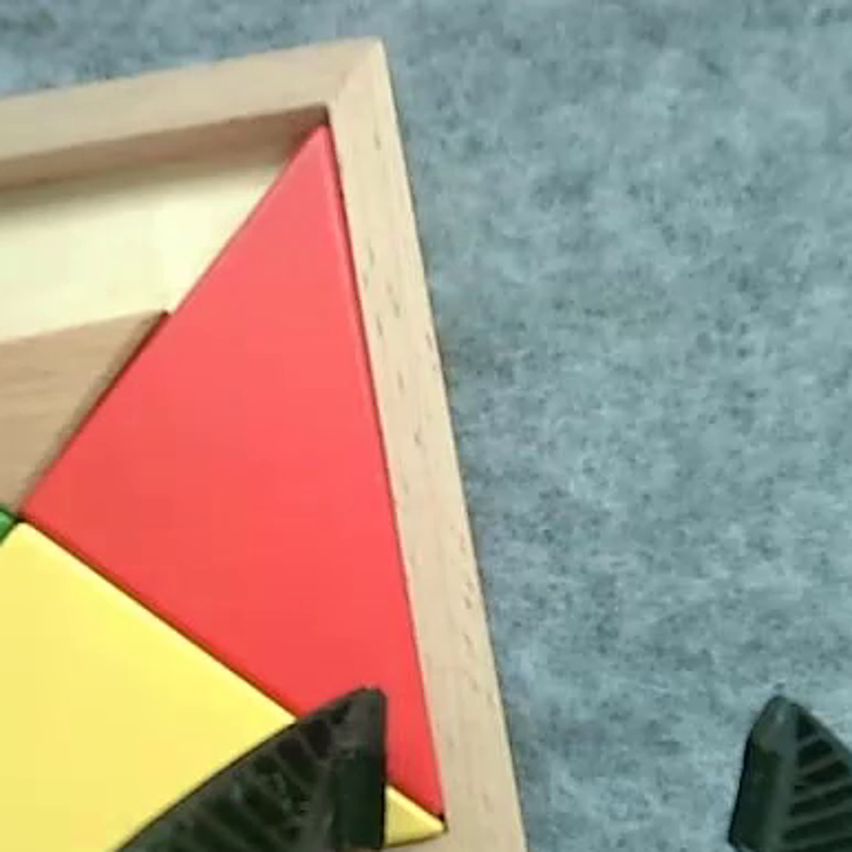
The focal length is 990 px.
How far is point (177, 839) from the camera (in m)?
0.092
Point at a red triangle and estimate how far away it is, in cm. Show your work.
Position in the image: (219, 486)
Endpoints: (40, 528), (384, 470)
Apparent span = √((384 − 40)² + (528 − 470)²) = 349 px
Actual span ≈ 4.7 cm
Depth = focal length × actual span ÷ apparent span = 990 × 4.7 ÷ 349 = 13.3 cm
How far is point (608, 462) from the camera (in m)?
0.145
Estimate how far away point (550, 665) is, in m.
0.140
